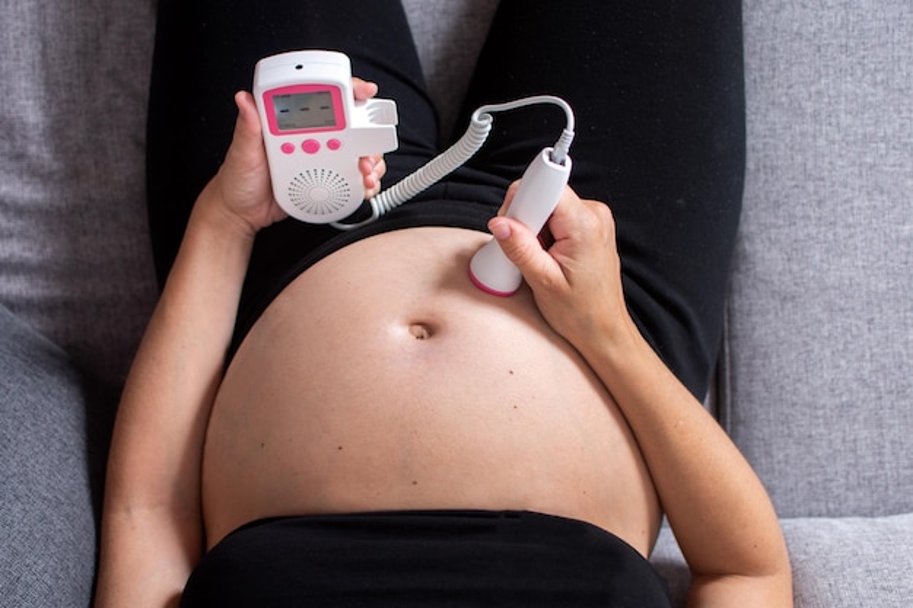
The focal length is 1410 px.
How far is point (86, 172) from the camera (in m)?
1.268
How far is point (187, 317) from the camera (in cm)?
110.0
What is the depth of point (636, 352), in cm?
103.1
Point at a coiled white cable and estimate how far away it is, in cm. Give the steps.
Position in the image: (460, 156)
Edge pixels: (331, 223), (565, 101)
Size in the image = √((565 − 331)² + (223 − 101)²) = 264 px
Physical size ≈ 20.0 cm
Distance from the camera = focal length × physical size ÷ size in the image = 1410 × 20.0 ÷ 264 = 106.8 cm
